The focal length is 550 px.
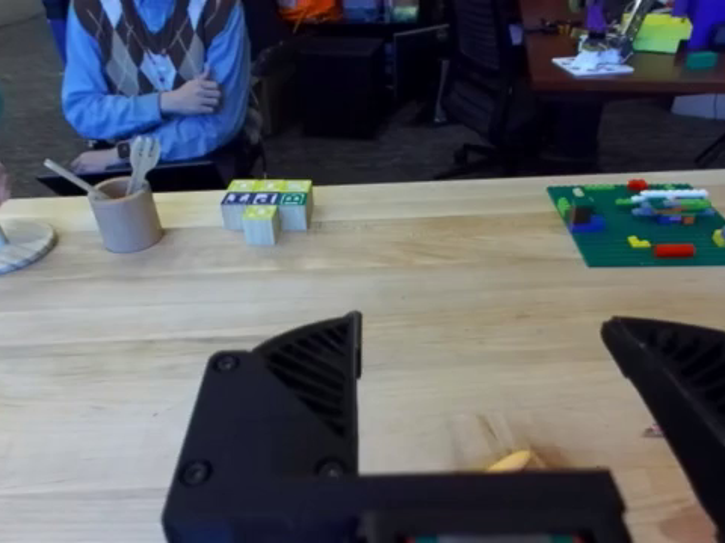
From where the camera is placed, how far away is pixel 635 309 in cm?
45.4

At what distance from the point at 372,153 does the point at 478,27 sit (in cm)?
94.7

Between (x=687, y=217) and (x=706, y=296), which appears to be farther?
(x=687, y=217)

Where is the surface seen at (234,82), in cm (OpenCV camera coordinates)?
(-30.5, -45.3, 132.3)

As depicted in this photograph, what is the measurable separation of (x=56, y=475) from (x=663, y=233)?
0.549 metres

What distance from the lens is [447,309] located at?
45.9cm

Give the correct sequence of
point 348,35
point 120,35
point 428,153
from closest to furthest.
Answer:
point 120,35 → point 428,153 → point 348,35

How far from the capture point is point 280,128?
2.891m

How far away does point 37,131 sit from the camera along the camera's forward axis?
268.4 cm

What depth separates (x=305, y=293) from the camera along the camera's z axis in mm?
479

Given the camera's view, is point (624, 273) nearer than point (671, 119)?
Yes

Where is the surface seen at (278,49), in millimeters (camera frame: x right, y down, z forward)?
(-404, -1071, 2663)

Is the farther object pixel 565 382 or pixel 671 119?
pixel 671 119

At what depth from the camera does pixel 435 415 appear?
14.60 inches

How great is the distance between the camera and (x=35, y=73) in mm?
3436

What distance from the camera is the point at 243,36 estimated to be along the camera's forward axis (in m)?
1.322

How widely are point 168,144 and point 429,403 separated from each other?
3.735 ft

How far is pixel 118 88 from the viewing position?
4.263ft

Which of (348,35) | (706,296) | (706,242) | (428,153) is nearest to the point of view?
(706,296)

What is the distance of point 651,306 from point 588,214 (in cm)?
12.0

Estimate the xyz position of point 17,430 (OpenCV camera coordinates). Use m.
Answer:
(-0.230, 0.106, 0.366)

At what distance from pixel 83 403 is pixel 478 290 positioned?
0.319 m

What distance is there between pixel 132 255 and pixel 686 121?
3.208m
